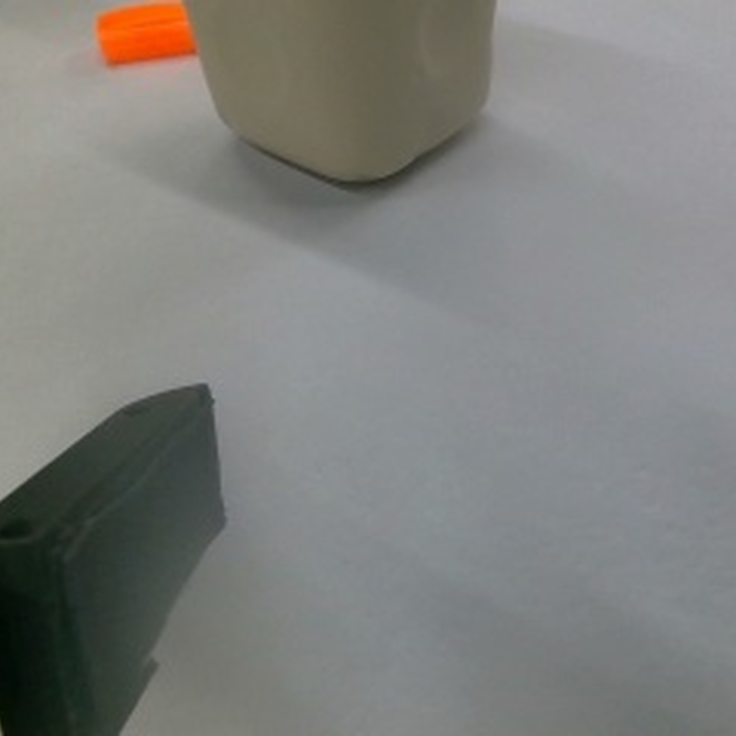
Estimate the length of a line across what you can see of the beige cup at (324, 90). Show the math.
Actual span ≈ 9.2 cm
Endpoints: (213, 90), (486, 90)
Span in the image = 486 − 213 = 273 px
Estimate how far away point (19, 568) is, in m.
0.057
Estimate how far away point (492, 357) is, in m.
0.176
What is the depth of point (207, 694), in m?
0.121
